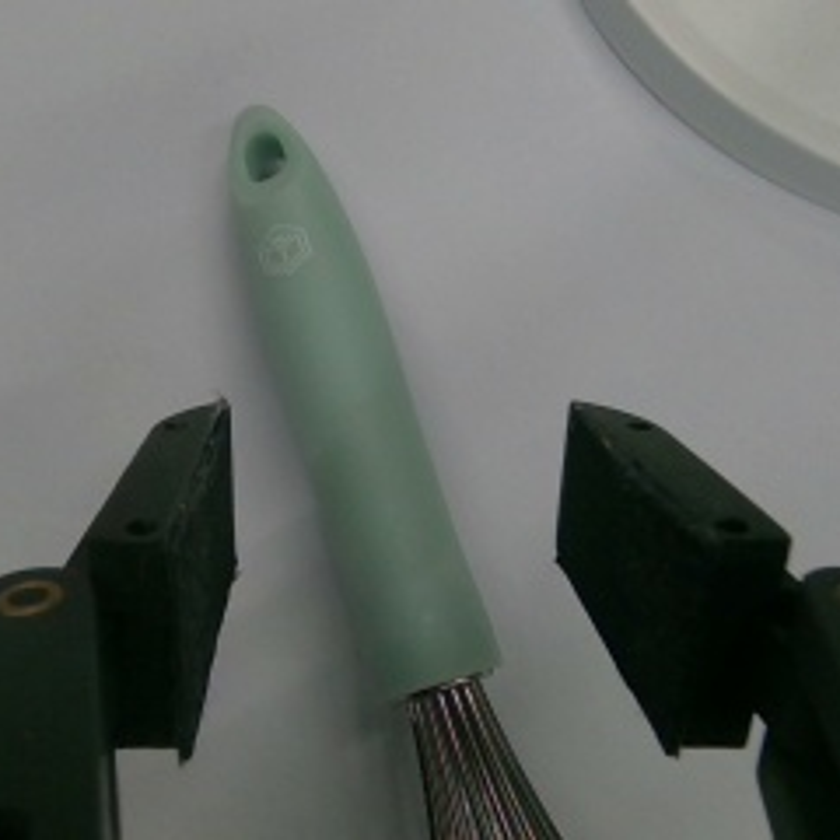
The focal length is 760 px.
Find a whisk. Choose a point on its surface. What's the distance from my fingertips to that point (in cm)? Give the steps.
Where the fingertips would meet: at (383, 470), depth ≈ 11.4 cm
Whisk: at (425, 628), depth ≈ 11.9 cm
Ahead = object depth - fingertip depth = 11.9 - 11.4 = 0.5 cm
Right of the fingertips ≈ 0.7 cm
Down from the fingertips ≈ 2.5 cm
Distance = sqrt(ahead^2 + right^2 + down^2) = sqrt(0.5^2 + 0.7^2 + 2.5^2) = 2.6 cm
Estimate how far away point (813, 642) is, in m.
0.063
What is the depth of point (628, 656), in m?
0.085
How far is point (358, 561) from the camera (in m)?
0.128
